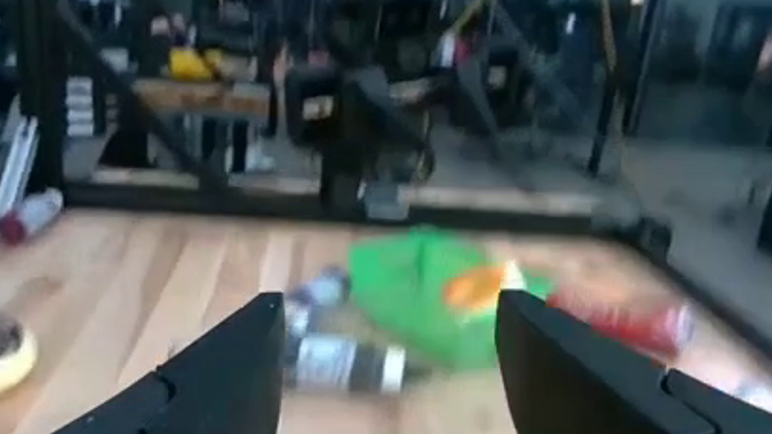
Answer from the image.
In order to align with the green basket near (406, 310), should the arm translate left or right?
Right.

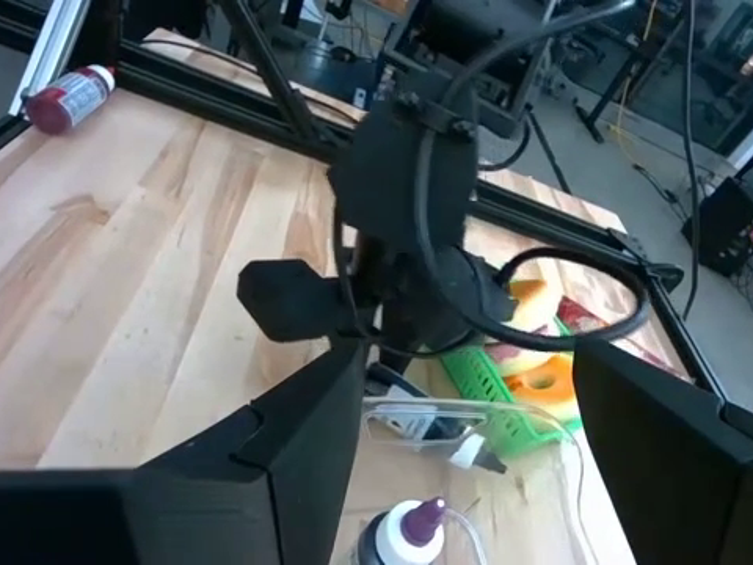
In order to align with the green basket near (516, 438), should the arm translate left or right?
Right.

